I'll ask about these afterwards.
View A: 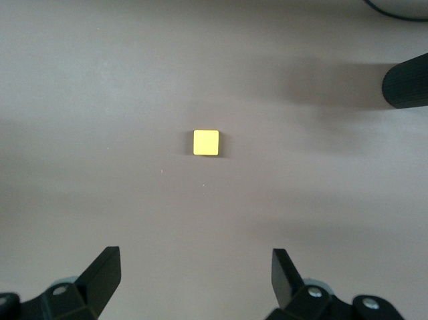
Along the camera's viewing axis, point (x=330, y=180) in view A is 57.6 centimeters out.
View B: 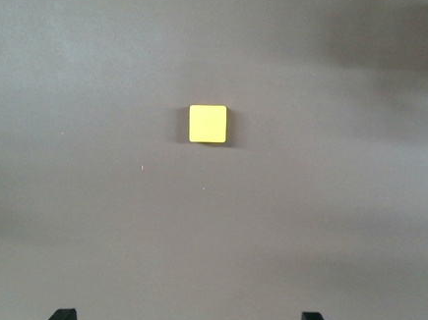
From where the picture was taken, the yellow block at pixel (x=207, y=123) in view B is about 51.7 centimeters away.
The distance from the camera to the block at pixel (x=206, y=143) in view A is 51.9 centimeters.
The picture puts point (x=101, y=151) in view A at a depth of 57.8 centimeters.
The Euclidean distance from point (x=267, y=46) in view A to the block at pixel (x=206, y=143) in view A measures 24.7 centimeters.
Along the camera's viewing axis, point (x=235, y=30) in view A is 54.4 centimeters out.
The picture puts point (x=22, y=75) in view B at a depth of 57.3 centimeters.
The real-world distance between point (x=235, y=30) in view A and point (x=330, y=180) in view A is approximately 38.8 centimeters.
